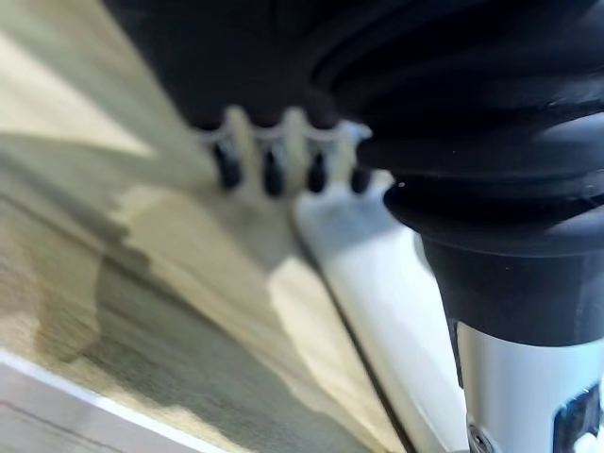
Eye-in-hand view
(1) Which is nearer to the camera, would you say: pixel (45, 96) or pixel (415, 151)? Tell me briefly.
Solution: Pixel (415, 151) is closer.
(2) From the camera's viewpoint, is pixel (121, 183) closer in than pixel (212, 54)? True or false?
Solution: False.
(3) Distance of pixel (44, 74) from the lens? Tell me briefly.
Solution: Its depth is about 0.143 m.
(4) In this picture, how far from the camera is pixel (531, 332)? Tell me briefly.
Solution: Roughly 0.072 m.
(5) How far is pixel (45, 96) to pixel (415, 151)? Tell me briefly.
Solution: I get 0.173 m.
(6) Checking: how far is pixel (545, 298) from my camera right now? Tell me briefly.
Solution: The camera is 0.067 m from pixel (545, 298).
(7) How distant is pixel (212, 54) from pixel (121, 183)? Tell me briefly.
Solution: 0.100 m
